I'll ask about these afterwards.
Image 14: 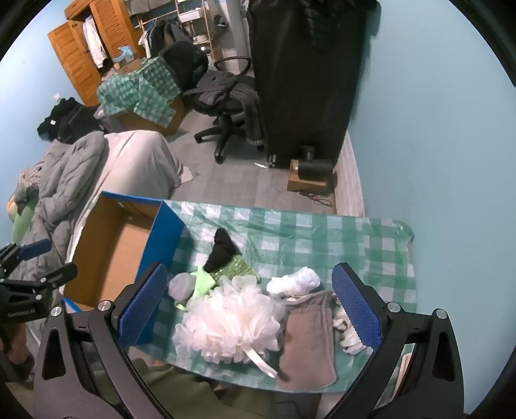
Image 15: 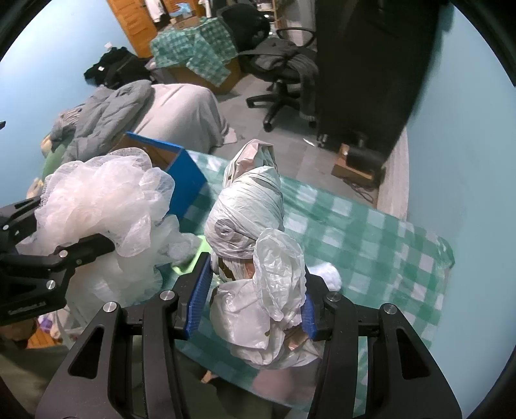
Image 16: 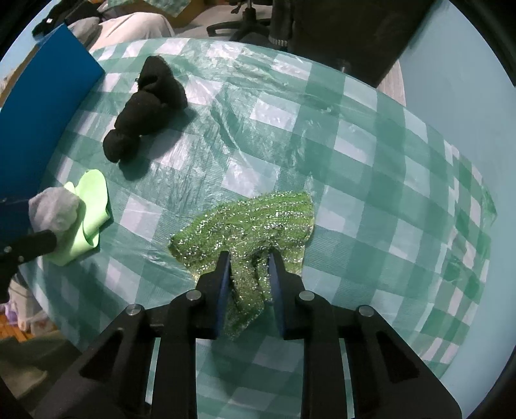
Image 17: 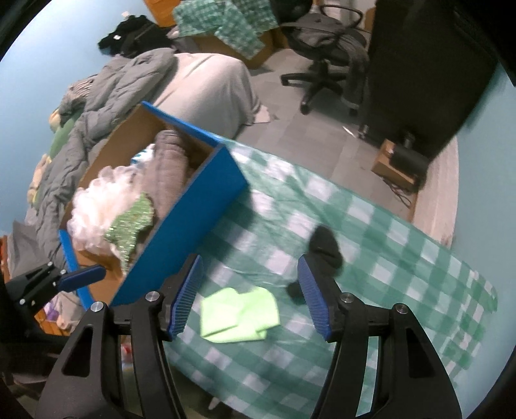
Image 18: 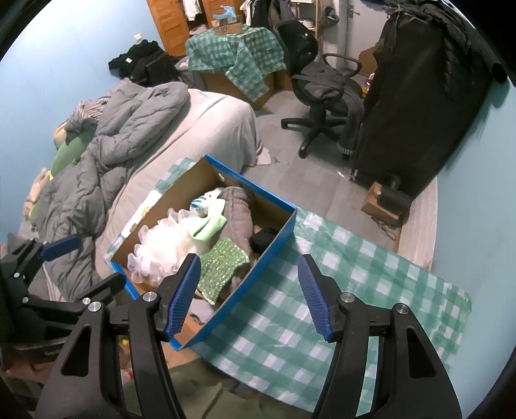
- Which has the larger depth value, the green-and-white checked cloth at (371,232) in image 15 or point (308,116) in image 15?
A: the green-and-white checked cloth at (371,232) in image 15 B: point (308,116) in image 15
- B
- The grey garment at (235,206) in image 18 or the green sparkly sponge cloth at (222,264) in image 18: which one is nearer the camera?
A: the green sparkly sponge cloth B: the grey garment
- A
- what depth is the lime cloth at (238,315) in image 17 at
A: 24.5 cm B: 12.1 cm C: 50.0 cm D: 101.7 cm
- A
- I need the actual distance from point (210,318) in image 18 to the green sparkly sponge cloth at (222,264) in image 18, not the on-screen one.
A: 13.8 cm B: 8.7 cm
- B
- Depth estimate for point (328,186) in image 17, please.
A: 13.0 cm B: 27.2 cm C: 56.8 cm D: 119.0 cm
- B
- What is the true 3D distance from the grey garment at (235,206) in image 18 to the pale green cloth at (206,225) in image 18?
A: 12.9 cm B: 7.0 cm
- B
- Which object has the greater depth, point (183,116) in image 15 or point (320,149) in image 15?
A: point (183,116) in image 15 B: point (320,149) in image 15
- B
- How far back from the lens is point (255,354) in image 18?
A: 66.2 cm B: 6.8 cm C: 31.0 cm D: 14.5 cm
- C
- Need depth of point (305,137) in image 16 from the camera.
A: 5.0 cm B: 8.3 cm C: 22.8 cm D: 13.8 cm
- D
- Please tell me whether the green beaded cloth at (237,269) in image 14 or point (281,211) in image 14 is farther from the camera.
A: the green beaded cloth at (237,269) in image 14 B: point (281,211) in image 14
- B
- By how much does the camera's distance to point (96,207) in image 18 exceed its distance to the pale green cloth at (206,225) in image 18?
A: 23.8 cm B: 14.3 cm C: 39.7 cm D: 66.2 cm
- C
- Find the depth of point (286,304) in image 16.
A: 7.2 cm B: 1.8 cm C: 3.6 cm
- A
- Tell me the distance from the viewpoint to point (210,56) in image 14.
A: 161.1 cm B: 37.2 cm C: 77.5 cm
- A
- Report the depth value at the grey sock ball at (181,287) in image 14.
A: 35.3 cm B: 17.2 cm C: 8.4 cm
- A
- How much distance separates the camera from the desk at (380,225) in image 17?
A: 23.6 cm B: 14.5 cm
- A
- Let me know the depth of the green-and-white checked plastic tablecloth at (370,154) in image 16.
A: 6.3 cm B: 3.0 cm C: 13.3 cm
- C
